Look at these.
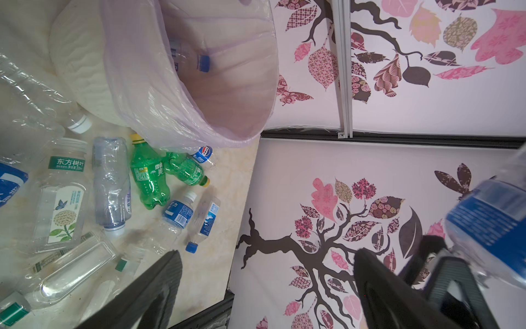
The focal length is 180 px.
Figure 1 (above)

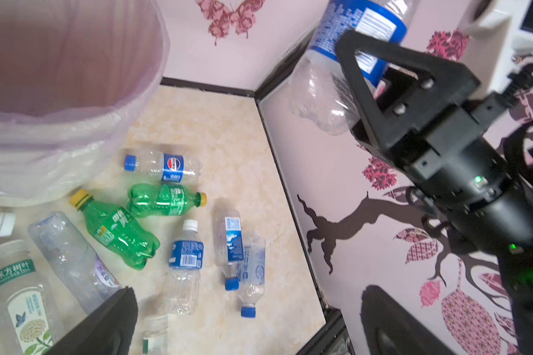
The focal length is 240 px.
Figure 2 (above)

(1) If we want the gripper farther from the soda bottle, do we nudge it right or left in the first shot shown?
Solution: right
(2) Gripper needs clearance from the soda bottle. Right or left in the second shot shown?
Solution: right
